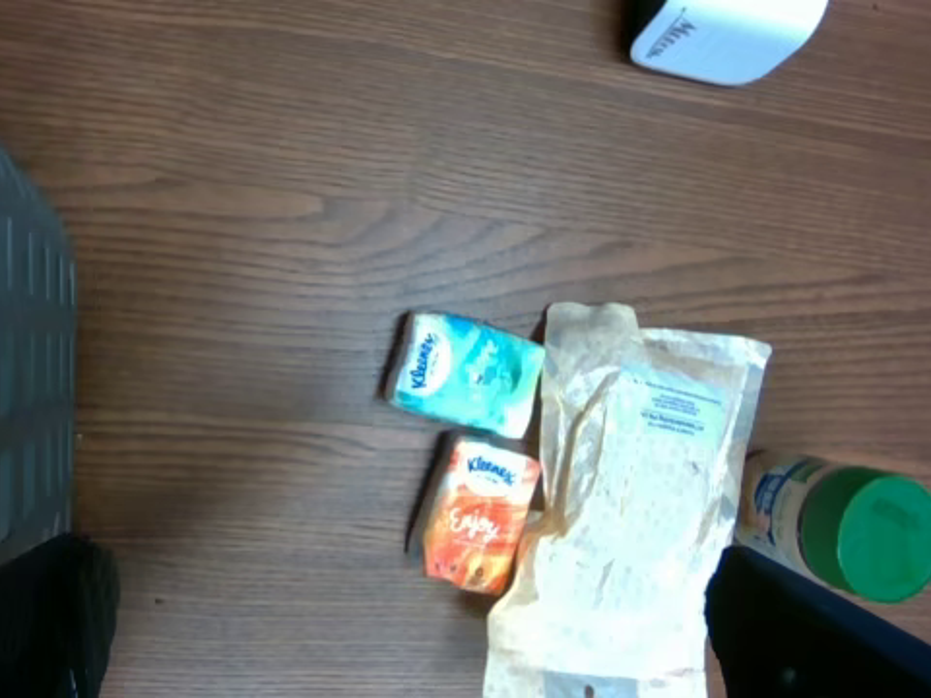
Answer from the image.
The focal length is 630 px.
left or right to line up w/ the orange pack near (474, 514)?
right
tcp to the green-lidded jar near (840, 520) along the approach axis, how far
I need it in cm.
17.3
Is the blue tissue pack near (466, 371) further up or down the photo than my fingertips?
up
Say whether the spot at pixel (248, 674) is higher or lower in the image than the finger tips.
lower
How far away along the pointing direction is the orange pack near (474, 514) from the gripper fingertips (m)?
0.189
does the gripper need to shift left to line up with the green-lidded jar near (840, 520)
no
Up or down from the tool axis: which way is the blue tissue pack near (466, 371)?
down
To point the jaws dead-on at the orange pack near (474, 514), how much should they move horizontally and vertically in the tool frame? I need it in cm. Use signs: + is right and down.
[+3.5, +15.1]
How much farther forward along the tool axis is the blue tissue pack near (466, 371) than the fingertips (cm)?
21.9
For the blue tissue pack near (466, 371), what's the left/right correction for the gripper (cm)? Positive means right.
+3.1
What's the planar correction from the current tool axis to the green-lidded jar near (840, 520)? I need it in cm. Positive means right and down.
[+21.7, +14.1]
